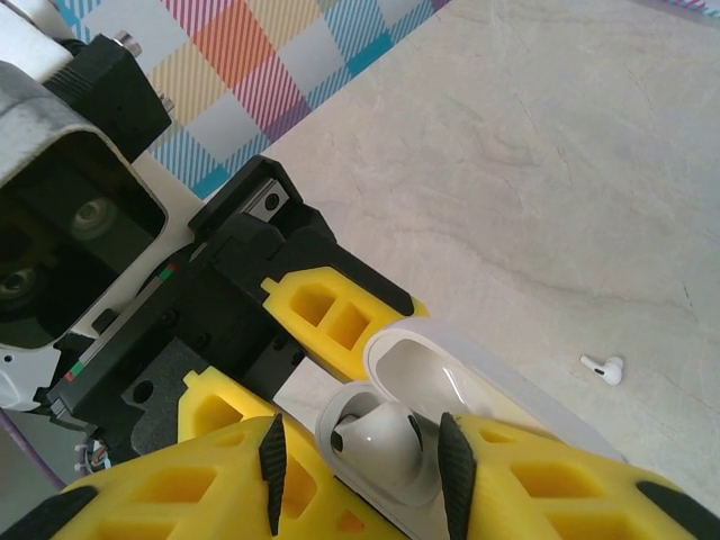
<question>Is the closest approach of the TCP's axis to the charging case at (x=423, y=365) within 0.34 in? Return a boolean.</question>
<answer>false</answer>
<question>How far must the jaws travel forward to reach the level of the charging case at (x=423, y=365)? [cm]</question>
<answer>0.8 cm</answer>
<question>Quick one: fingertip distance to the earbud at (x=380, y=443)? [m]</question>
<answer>0.006 m</answer>
